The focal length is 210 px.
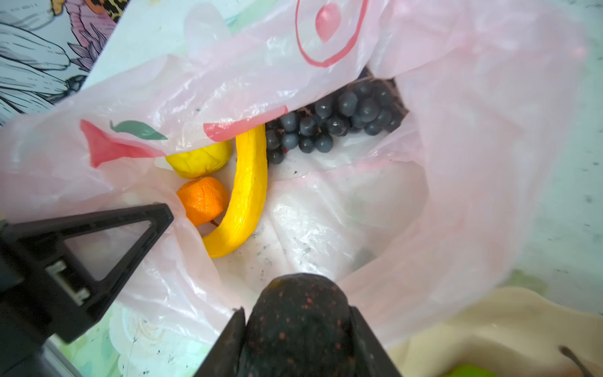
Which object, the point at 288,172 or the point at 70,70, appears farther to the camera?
the point at 70,70

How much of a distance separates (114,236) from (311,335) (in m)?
0.15

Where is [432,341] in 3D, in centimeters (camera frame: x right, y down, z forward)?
(10.2, 9.8, 15.8)

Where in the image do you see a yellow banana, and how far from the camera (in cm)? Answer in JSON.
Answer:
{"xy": [248, 189], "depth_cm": 19.6}

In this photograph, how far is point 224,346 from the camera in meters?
0.07

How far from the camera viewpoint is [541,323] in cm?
13.8

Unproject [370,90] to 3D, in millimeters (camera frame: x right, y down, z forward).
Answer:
(63, -86, 178)

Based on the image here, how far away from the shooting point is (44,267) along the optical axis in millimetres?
113

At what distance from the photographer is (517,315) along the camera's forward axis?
139 millimetres

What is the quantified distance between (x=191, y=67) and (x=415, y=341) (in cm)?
23.4

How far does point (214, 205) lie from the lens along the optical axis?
0.21 meters

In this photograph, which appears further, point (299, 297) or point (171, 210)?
point (171, 210)

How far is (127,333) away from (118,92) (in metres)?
0.26

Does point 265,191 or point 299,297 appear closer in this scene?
point 299,297

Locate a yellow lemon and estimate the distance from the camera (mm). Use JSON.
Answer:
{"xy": [198, 159], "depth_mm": 213}

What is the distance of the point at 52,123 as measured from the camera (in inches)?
4.96

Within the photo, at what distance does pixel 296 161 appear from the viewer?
0.24m

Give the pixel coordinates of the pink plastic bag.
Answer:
(457,164)

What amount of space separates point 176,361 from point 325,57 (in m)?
0.31

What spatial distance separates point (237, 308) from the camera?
0.566 feet

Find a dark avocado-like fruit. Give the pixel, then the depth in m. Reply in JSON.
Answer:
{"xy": [299, 294], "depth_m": 0.079}
